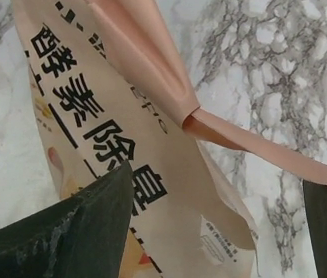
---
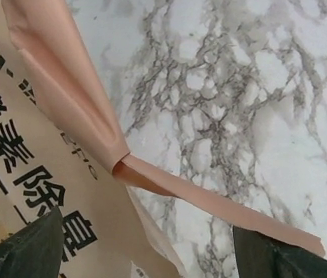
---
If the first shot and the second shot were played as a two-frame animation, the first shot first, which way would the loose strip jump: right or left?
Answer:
Left.
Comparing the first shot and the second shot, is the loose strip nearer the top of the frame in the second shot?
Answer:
No.
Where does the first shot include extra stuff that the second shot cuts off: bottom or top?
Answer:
Bottom.
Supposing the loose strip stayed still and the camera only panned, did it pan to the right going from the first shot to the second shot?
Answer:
Yes.
